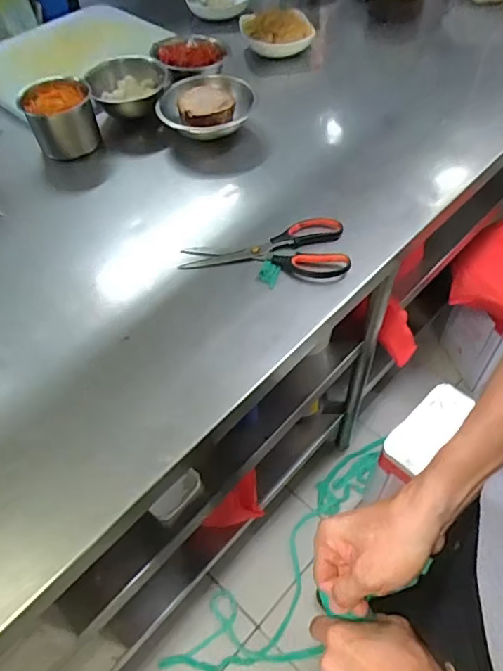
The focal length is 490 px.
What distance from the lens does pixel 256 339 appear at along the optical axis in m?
0.650

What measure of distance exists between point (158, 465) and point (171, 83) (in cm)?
73.2

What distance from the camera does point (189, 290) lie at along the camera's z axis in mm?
692

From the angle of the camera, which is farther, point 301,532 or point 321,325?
point 301,532

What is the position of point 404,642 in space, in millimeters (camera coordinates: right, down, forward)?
(125, 249, 394)

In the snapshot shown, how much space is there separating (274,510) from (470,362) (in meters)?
0.719

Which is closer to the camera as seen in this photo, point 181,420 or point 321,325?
point 181,420

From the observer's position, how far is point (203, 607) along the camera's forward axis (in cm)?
118.3

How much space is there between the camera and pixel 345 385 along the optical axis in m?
1.238

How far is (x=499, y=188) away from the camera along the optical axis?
3.970 feet

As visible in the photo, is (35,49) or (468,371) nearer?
(35,49)

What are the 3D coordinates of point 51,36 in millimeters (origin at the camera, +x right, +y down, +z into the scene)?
(-475, -709, 1197)

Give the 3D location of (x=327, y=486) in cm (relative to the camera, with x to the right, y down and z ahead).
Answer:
(21.0, 41.5, 135.0)

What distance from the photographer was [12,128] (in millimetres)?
964

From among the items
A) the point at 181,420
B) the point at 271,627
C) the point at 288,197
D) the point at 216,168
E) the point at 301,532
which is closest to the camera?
the point at 181,420

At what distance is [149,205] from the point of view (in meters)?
0.794

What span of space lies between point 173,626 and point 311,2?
1588mm

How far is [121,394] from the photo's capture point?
1.977 ft

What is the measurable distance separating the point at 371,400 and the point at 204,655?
2.586ft

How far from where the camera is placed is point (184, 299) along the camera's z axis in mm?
684

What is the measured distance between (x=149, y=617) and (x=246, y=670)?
299mm

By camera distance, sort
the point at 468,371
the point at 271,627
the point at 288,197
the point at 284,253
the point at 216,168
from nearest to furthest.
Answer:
the point at 284,253
the point at 288,197
the point at 216,168
the point at 271,627
the point at 468,371

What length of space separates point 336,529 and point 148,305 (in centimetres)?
39.7
